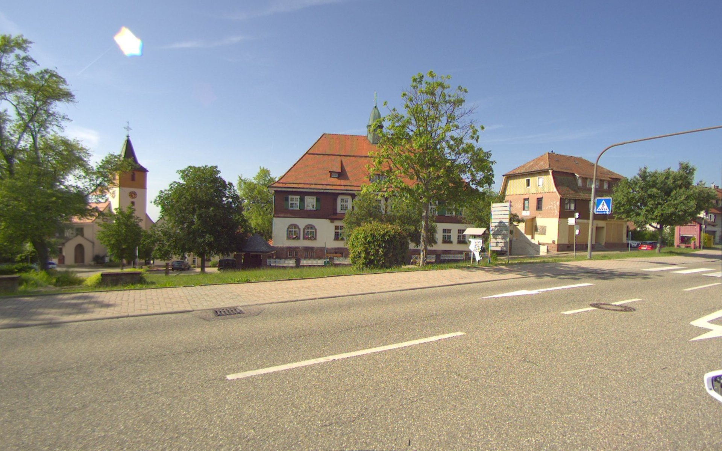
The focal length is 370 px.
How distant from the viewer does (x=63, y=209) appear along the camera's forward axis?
2633cm

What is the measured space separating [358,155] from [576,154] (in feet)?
115

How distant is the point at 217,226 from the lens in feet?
133

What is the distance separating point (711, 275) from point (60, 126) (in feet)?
136

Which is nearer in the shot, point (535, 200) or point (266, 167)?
point (535, 200)

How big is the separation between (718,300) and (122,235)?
55.1 meters

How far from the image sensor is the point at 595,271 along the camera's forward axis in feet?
45.2

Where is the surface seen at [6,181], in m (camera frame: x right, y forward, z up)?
(-22.14, 22.97, 2.79)

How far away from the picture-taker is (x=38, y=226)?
76.7 ft

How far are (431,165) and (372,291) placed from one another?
5.13m

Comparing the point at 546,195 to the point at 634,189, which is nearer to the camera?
the point at 634,189

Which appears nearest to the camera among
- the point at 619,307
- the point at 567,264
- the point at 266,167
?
the point at 619,307

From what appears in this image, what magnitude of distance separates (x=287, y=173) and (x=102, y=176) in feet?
70.5

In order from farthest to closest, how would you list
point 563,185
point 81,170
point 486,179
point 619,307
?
point 563,185
point 81,170
point 486,179
point 619,307

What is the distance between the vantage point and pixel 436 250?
141 feet

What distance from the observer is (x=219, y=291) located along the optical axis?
7.97 metres

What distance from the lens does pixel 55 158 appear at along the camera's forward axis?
2999 cm

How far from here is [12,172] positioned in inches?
975

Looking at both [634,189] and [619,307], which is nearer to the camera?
[619,307]

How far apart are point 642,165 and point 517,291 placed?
2337 cm

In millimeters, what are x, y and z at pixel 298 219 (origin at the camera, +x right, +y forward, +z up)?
(-8565, 48182, 1063)

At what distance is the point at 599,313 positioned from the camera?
6669mm

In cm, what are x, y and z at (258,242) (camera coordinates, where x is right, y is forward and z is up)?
(-1145, 4017, -148)
